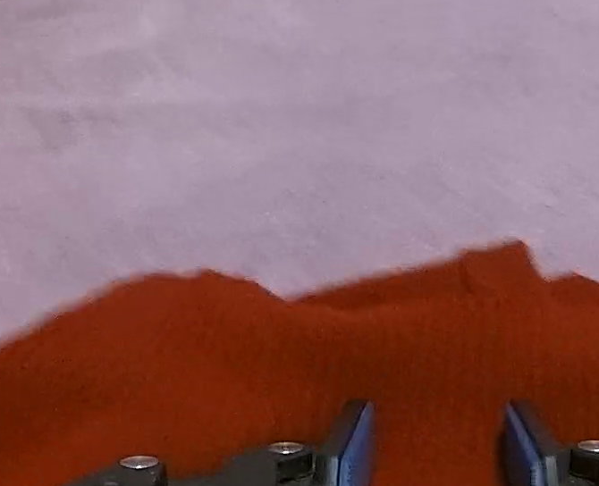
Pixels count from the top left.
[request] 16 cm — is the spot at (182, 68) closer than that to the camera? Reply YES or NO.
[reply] NO
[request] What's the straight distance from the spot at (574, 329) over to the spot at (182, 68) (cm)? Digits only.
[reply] 26.7
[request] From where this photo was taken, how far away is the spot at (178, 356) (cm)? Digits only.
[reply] 16.7
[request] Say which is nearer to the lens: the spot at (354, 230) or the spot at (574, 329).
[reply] spot at (574, 329)
